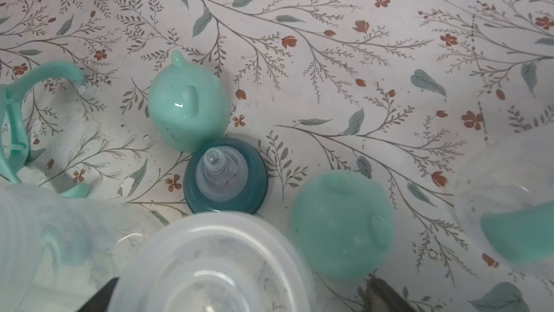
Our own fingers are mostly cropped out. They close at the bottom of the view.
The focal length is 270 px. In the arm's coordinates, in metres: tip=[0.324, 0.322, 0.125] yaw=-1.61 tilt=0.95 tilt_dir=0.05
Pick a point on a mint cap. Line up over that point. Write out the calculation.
Mint cap: pixel (187, 103)
Spot straight below the gripper: (266, 295)
Offset right in the image ≈ -0.054 m
Offset up in the image ≈ 0.117 m
Image right, in the arm's axes = (cos(yaw), sin(yaw)) = (cos(-1.61), sin(-1.61)) = (-0.039, -0.999)
Image up, in the arm's axes = (-sin(yaw), cos(yaw)) = (0.999, -0.039)
Move = offset right × image right + offset up × image up = -0.054 × (-0.039, -0.999) + 0.117 × (0.999, -0.039) = (0.119, 0.049) m
New position = tip + move = (0.324, 0.322) + (0.119, 0.049) = (0.443, 0.371) m
Length of the move = √(0.119² + 0.049²) = 0.129 m
Lined up to begin with (within 0.02 m)? 0.129 ≥ 0.02, so no
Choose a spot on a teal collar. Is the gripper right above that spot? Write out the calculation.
Teal collar: pixel (225, 176)
Spot straight below the gripper: (266, 295)
Offset right in the image ≈ -0.027 m
Offset up in the image ≈ 0.071 m
Image right, in the arm's axes = (cos(yaw), sin(yaw)) = (cos(-1.61), sin(-1.61)) = (-0.039, -0.999)
Image up, in the arm's axes = (-sin(yaw), cos(yaw)) = (0.999, -0.039)
Move = offset right × image right + offset up × image up = -0.027 × (-0.039, -0.999) + 0.071 × (0.999, -0.039) = (0.072, 0.024) m
New position = tip + move = (0.324, 0.322) + (0.072, 0.024) = (0.396, 0.346) m
Length of the move = √(0.072² + 0.024²) = 0.076 m
Lined up (within 0.02 m)? 0.076 ≥ 0.02, so no
